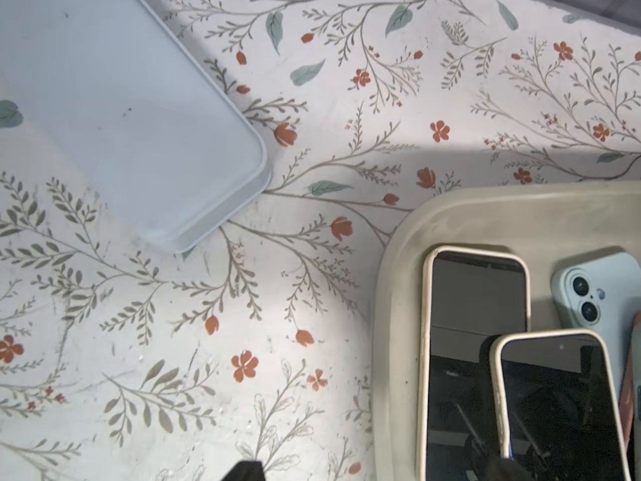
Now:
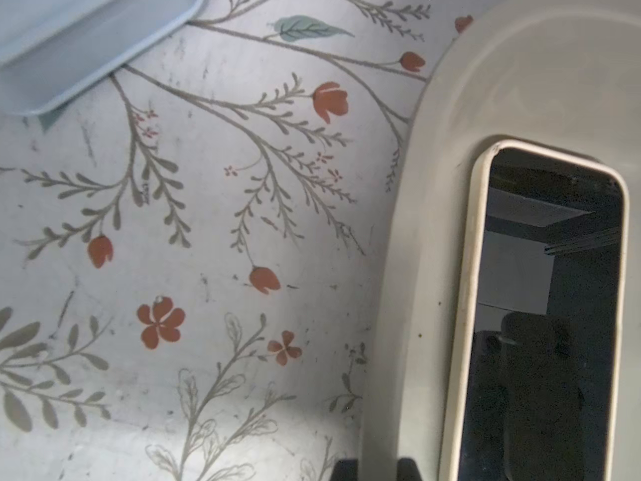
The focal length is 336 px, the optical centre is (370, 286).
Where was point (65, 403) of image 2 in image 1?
[191, 416]
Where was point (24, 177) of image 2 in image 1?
[173, 286]
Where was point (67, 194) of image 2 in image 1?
[195, 293]
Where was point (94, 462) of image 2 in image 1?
[206, 452]
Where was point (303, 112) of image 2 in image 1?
[326, 236]
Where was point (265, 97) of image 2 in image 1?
[303, 229]
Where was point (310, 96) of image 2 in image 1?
[329, 226]
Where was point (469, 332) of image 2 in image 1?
[426, 371]
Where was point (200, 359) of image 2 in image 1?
[267, 388]
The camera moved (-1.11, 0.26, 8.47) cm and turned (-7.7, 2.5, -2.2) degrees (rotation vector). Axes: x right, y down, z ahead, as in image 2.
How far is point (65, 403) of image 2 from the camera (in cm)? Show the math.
Match in image 1: (191, 416)
Lens distortion: small, but non-square pixels can throw off triangulation
Depth by eye: about 11.6 cm
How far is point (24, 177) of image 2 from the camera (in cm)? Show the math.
Match in image 1: (173, 286)
Lens distortion: small, but non-square pixels can throw off triangulation
Depth by eye: about 11.6 cm
